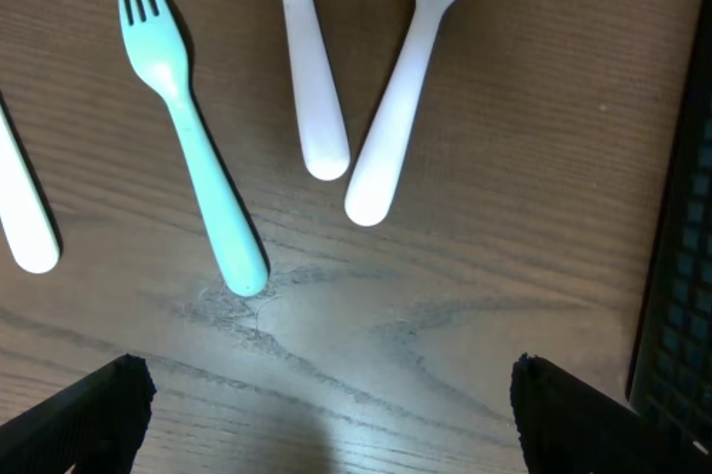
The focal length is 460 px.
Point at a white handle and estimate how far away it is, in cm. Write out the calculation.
Pixel: (321, 125)
Edge pixels: (292, 73), (327, 66)
Size in the image = √((327 − 292)² + (73 − 66)²) = 36 px
True size ≈ 1.6 cm
Depth = focal length × true size / size in the image = 460 × 1.6 / 36 = 20.4 cm
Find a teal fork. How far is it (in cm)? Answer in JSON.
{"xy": [154, 44], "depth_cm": 20.7}
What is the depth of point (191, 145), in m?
0.220
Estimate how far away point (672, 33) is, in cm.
21.7
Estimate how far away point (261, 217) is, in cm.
23.2
